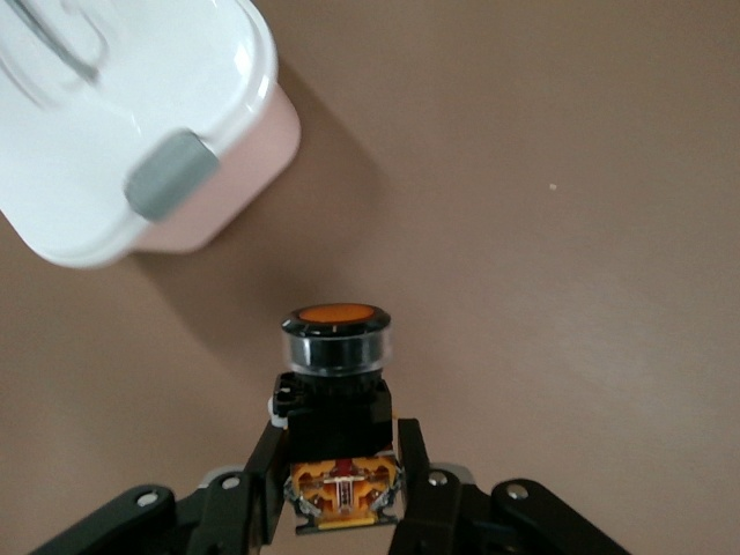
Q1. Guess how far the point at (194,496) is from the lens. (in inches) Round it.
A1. 5 inches

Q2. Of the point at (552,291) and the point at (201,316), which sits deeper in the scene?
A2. the point at (201,316)

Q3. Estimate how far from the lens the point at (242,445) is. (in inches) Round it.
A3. 17 inches

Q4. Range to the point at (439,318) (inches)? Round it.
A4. 16 inches

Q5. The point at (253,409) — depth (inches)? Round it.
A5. 17 inches

